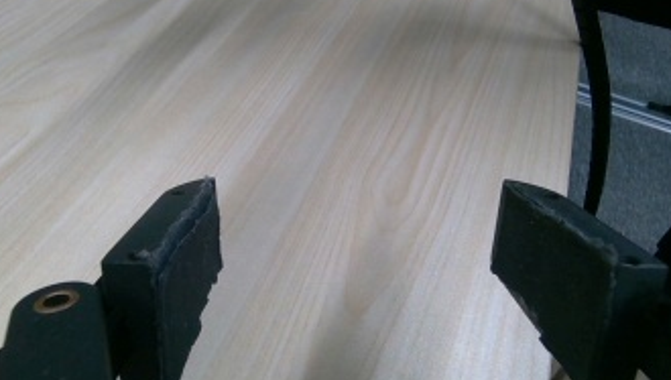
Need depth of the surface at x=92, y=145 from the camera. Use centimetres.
19.0 cm.

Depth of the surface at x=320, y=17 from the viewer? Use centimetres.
25.8 cm.

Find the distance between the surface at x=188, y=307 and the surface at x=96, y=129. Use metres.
0.149 m.

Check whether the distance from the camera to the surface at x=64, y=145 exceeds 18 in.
Nope.

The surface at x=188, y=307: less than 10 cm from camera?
Yep.

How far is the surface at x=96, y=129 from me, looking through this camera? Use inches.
7.7 in.

